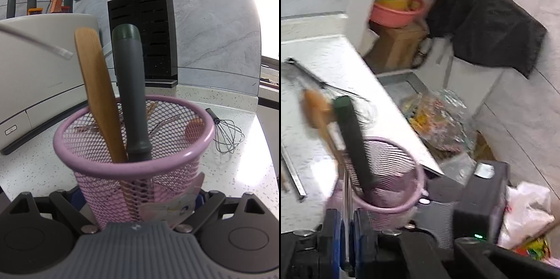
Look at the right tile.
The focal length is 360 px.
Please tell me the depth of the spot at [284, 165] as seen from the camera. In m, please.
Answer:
0.41
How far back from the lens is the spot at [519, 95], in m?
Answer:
1.35
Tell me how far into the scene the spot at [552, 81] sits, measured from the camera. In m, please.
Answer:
1.22
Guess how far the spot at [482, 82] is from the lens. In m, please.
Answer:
1.45
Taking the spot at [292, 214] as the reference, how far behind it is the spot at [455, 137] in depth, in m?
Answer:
1.04
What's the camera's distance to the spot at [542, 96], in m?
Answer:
1.27
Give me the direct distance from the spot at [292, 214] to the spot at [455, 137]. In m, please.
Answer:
1.08
